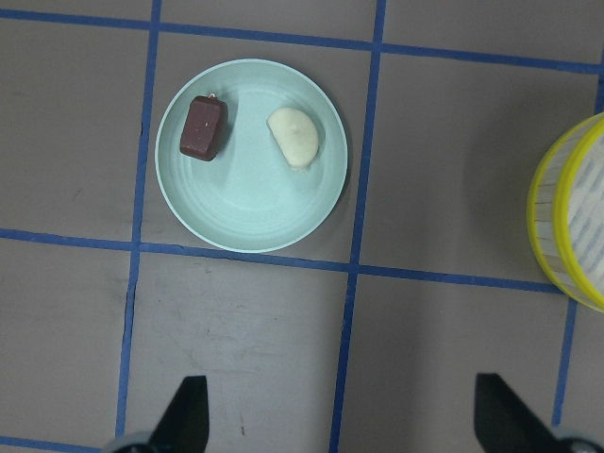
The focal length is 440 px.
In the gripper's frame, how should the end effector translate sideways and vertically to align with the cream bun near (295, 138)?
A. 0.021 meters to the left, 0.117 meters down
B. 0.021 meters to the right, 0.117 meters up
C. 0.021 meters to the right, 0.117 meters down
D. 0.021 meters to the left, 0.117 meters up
D.
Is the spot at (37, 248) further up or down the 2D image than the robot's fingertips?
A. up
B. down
A.
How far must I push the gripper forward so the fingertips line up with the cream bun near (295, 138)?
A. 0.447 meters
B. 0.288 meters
B.
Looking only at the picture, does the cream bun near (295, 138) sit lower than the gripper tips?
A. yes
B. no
B.
